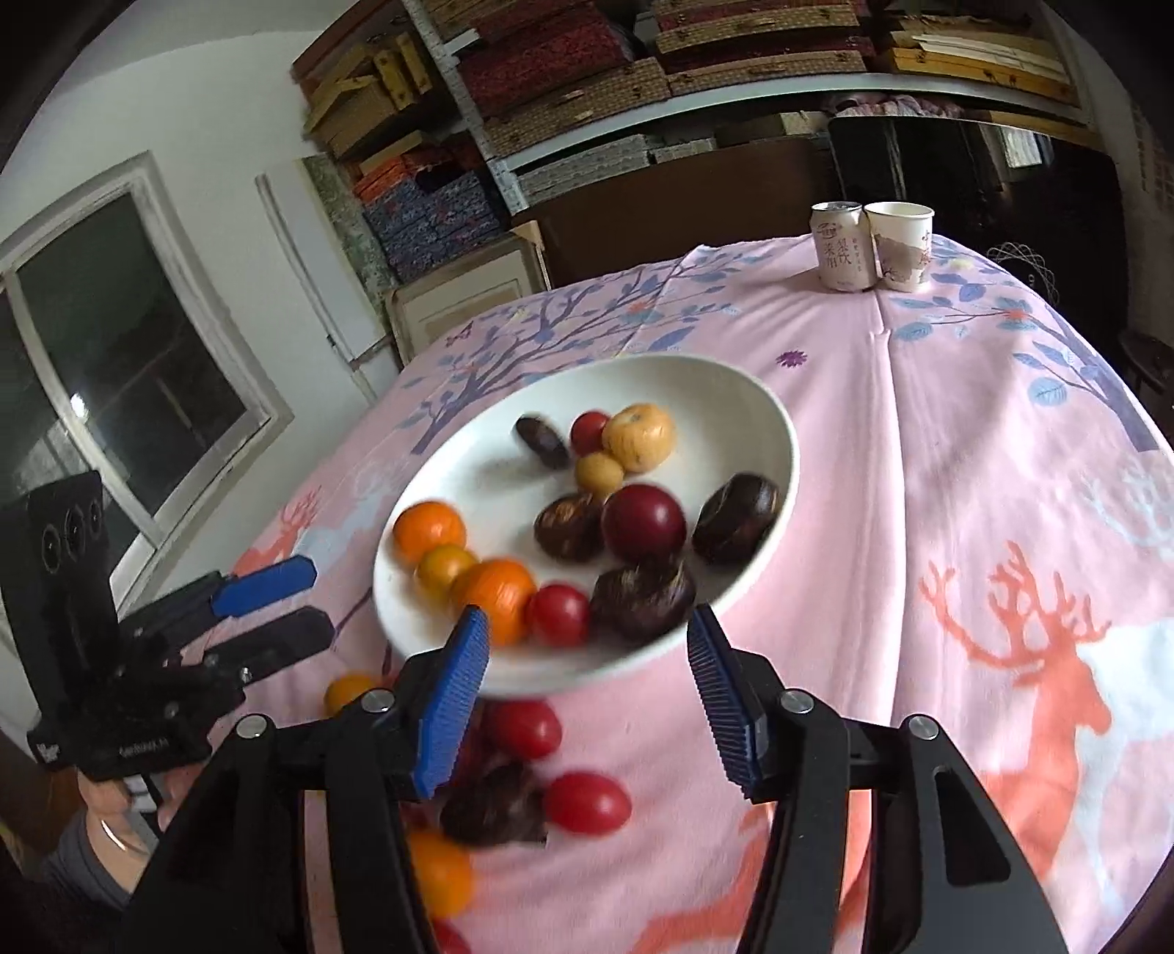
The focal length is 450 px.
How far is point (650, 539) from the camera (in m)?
0.197
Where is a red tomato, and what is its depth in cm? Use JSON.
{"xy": [585, 803], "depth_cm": 13.0}
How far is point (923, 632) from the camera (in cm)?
14.2
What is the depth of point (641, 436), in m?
0.251
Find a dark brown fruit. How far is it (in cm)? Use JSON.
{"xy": [569, 531], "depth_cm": 23.0}
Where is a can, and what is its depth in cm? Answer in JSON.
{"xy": [841, 233], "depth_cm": 33.2}
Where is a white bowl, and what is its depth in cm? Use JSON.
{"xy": [731, 425], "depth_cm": 25.6}
